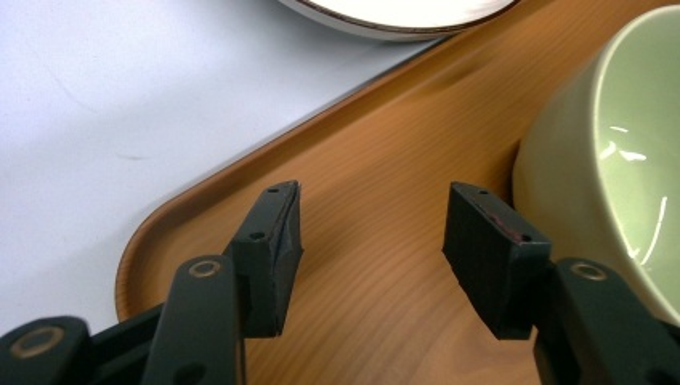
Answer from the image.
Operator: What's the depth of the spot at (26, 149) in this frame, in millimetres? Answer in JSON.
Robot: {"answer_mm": 153}
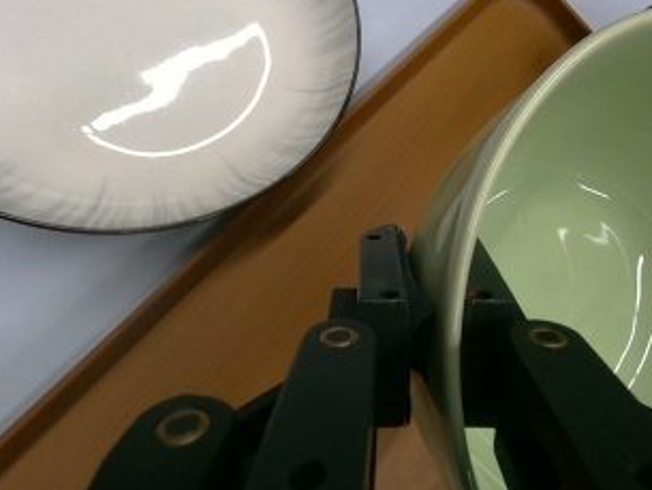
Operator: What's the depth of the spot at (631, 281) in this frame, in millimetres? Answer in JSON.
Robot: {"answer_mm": 170}
